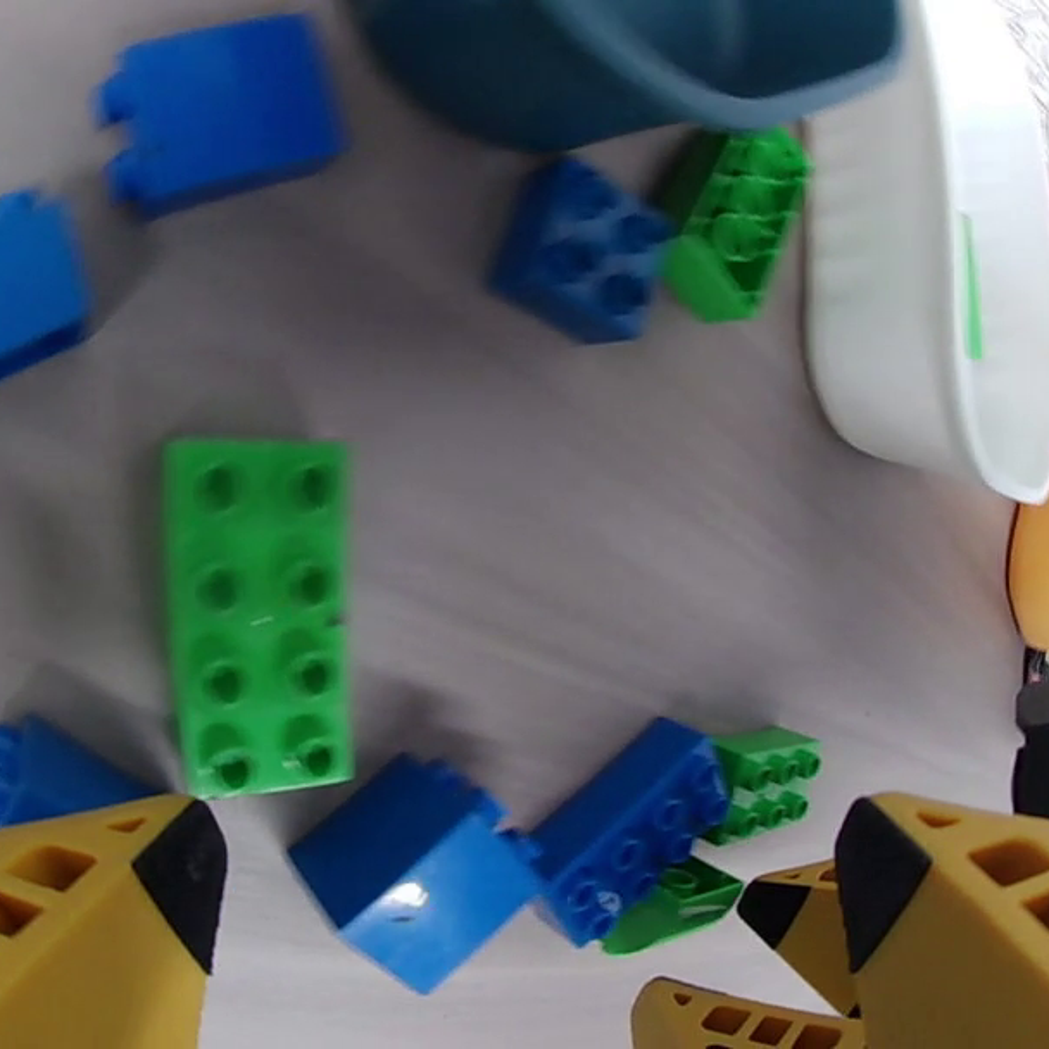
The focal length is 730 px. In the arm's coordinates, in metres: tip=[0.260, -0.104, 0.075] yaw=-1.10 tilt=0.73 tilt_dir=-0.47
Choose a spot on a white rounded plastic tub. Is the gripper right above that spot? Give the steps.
White rounded plastic tub: at (932, 166)
Where the gripper would land: (364, 754)
Error right in the picture ≈ 0.154 m
Error up in the picture ≈ 0.146 m
Picture right, in the arm's axes = (cos(yaw), sin(yaw)) = (cos(-1.10), sin(-1.10)) = (0.454, -0.891)
Picture up, in the arm's axes = (-sin(yaw), cos(yaw)) = (0.891, 0.454)
Move = error right · picture right + error up · picture up = 0.154 · (0.454, -0.891) + 0.146 · (0.891, 0.454) = (0.200, -0.071) m
New position = tip + move = (0.260, -0.104) + (0.200, -0.071) = (0.460, -0.175) m
Length of the move = √(0.200² + (-0.071)²) = 0.212 m
Lined up (within 0.02 m)? 0.212 ≥ 0.02, so no
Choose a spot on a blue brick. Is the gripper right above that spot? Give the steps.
Blue brick: at (228, 107)
Where the gripper would land: (364, 754)
Error right in the picture ≈ -0.027 m
Error up in the picture ≈ 0.117 m
Picture right, in the arm's axes = (cos(yaw), sin(yaw)) = (cos(-1.10), sin(-1.10)) = (0.454, -0.891)
Picture up, in the arm's axes = (-sin(yaw), cos(yaw)) = (0.891, 0.454)
Move = error right · picture right + error up · picture up = -0.027 · (0.454, -0.891) + 0.117 · (0.891, 0.454) = (0.092, 0.077) m
New position = tip + move = (0.260, -0.104) + (0.092, 0.077) = (0.352, -0.027) m
Length of the move = √(0.092² + 0.077²) = 0.120 m
Lined up (within 0.02 m)? 0.120 ≥ 0.02, so no
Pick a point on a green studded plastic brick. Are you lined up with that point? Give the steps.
Green studded plastic brick: at (252, 508)
Where the gripper would land: (364, 754)
Error right in the picture ≈ -0.019 m
Error up in the picture ≈ 0.047 m
Picture right, in the arm's axes = (cos(yaw), sin(yaw)) = (cos(-1.10), sin(-1.10)) = (0.454, -0.891)
Picture up, in the arm's axes = (-sin(yaw), cos(yaw)) = (0.891, 0.454)
Move = error right · picture right + error up · picture up = -0.019 · (0.454, -0.891) + 0.047 · (0.891, 0.454) = (0.033, 0.038) m
New position = tip + move = (0.260, -0.104) + (0.033, 0.038) = (0.293, -0.066) m
Length of the move = √(0.033² + 0.038²) = 0.050 m
Lined up (within 0.02 m)? 0.050 ≥ 0.02, so no
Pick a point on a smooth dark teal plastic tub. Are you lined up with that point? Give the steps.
Smooth dark teal plastic tub: at (525, 75)
Where the gripper would land: (364, 754)
Error right in the picture ≈ 0.018 m
Error up in the picture ≈ 0.123 m
Picture right, in the arm's axes = (cos(yaw), sin(yaw)) = (cos(-1.10), sin(-1.10)) = (0.454, -0.891)
Picture up, in the arm's axes = (-sin(yaw), cos(yaw)) = (0.891, 0.454)
Move = error right · picture right + error up · picture up = 0.018 · (0.454, -0.891) + 0.123 · (0.891, 0.454) = (0.118, 0.040) m
New position = tip + move = (0.260, -0.104) + (0.118, 0.040) = (0.378, -0.064) m
Length of the move = √(0.118² + 0.040²) = 0.125 m
Lined up (within 0.02 m)? 0.125 ≥ 0.02, so no
